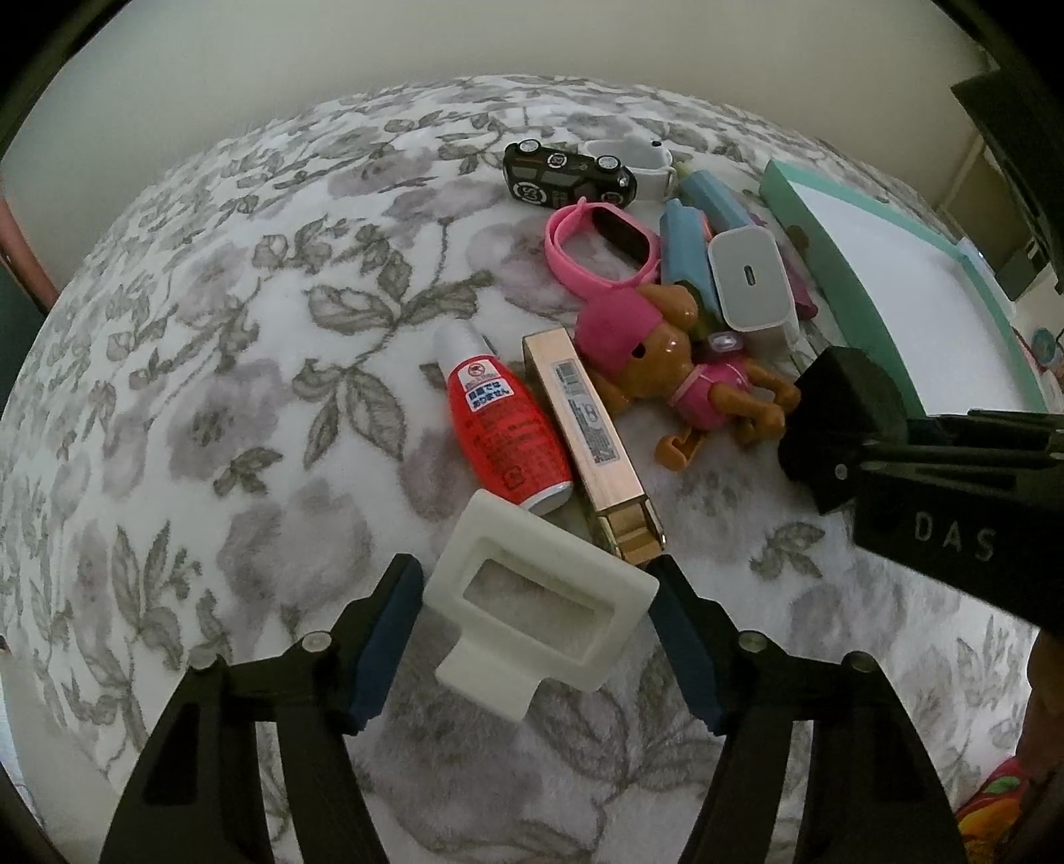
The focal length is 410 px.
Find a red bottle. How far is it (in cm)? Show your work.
Position in the image: (507, 439)
Opposite edges: (458, 438), (533, 397)
Size in the image = sqrt((533 - 458)^2 + (438 - 397)^2) = 85 px
True size ≈ 2.6 cm
Depth = focal length * true size / size in the image = 410 * 2.6 / 85 = 12.5 cm
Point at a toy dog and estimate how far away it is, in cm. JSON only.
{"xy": [633, 340], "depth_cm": 11.6}
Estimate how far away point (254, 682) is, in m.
0.058
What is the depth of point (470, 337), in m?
0.140
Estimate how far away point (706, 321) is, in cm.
12.4
